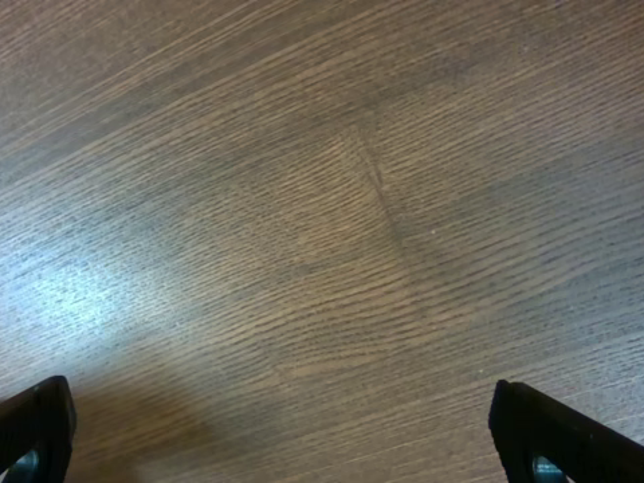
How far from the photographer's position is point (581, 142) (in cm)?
19.1

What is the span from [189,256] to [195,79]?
85 mm

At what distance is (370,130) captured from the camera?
197mm

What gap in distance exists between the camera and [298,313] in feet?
0.678

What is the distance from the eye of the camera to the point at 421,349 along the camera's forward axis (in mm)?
203

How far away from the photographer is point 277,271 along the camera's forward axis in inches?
8.11

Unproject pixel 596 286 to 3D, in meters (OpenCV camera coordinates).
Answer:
(0.118, 0.019, 0.195)

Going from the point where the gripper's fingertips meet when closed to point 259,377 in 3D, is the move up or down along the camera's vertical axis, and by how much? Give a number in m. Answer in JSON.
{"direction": "down", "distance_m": 0.032}

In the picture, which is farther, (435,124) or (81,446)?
(81,446)

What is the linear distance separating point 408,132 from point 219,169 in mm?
89

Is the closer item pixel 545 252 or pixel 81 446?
pixel 545 252

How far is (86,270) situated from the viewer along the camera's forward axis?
0.214 meters

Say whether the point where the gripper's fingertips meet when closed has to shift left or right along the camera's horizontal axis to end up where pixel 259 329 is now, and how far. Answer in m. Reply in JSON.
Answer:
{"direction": "left", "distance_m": 0.024}

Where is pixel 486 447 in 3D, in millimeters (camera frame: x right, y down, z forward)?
(75, 95, 204)

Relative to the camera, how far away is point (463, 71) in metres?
0.192

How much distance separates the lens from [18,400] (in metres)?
0.074

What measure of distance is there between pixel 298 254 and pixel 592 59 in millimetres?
150

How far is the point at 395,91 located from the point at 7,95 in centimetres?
19.4

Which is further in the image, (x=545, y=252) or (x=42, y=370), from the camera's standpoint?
(x=42, y=370)

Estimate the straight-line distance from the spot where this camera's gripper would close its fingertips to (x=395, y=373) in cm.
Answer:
12.1

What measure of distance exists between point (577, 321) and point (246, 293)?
0.149m

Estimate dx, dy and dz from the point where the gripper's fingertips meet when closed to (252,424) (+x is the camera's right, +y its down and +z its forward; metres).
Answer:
(-0.028, 0.056, 0.118)

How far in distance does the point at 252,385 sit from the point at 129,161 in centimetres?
12.6

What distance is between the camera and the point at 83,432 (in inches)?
8.72

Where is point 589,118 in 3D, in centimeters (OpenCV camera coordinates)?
(11.3, -5.2, 19.0)
